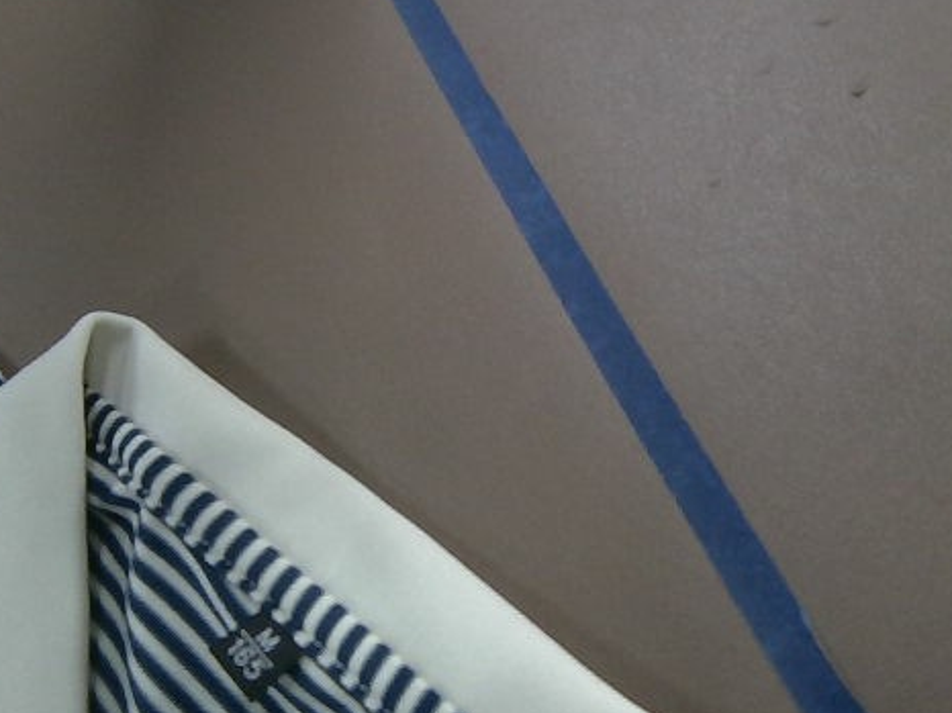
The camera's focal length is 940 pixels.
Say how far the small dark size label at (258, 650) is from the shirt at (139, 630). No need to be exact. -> About 3 cm.
